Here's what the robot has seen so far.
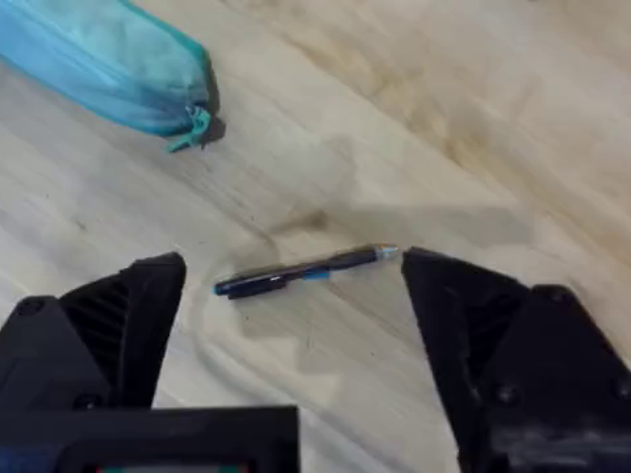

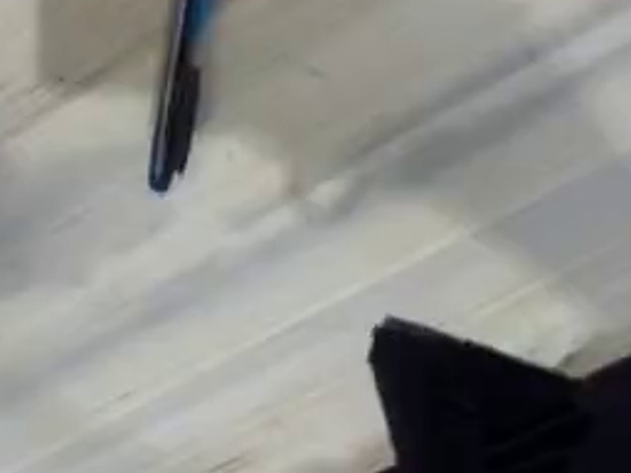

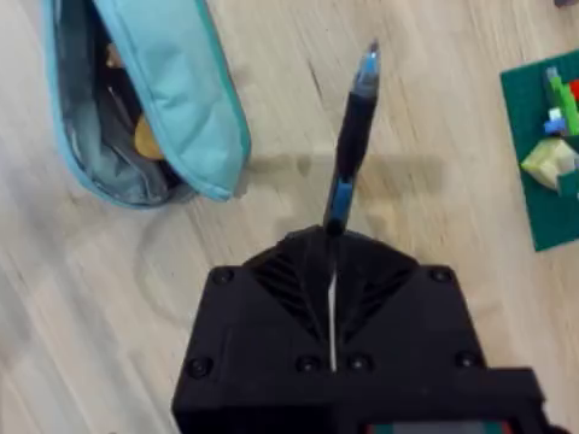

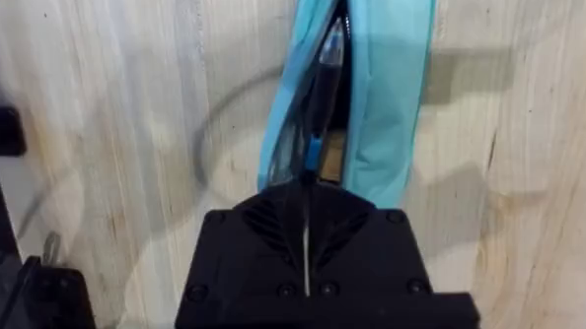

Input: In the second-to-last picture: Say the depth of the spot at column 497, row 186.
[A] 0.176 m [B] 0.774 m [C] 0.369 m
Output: [C]
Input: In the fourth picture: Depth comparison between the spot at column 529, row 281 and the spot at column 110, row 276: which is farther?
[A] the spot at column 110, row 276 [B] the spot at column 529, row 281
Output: [A]
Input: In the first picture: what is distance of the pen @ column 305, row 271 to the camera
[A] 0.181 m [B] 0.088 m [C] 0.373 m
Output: [C]
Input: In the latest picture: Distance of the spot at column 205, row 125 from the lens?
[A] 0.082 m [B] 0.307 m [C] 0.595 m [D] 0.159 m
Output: [B]
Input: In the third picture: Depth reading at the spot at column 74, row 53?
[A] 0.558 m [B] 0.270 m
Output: [B]
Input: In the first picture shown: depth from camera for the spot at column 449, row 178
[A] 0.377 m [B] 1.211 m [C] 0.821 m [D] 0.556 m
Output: [A]
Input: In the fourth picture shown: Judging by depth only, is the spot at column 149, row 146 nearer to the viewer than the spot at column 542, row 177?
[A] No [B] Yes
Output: [A]
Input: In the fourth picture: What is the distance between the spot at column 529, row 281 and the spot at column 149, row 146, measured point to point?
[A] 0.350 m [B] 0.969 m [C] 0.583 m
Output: [A]
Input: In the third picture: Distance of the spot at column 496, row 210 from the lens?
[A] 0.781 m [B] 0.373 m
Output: [B]
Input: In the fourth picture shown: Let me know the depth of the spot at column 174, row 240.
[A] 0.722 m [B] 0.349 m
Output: [B]
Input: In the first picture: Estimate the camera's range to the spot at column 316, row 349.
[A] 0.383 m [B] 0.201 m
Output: [A]
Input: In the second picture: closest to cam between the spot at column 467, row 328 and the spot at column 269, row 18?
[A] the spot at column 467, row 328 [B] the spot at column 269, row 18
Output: [B]
